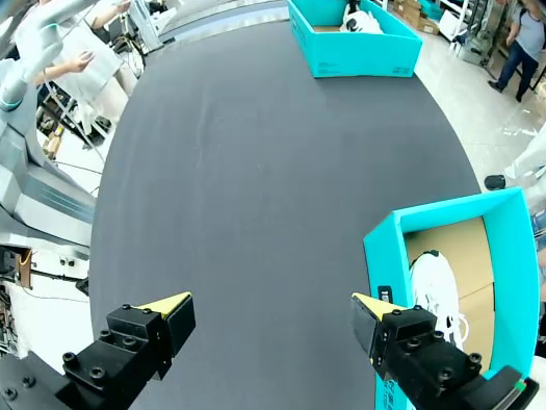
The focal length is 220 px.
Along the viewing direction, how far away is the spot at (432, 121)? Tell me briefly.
The depth is 0.404 meters.
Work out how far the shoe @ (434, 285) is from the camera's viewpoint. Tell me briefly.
The shoe @ (434, 285) sits about 0.233 meters away.
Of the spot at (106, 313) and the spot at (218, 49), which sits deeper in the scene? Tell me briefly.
Farther: the spot at (218, 49)
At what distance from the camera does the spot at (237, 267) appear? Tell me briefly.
I'd say 0.361 meters.
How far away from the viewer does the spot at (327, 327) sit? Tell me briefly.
Roughly 0.303 meters.
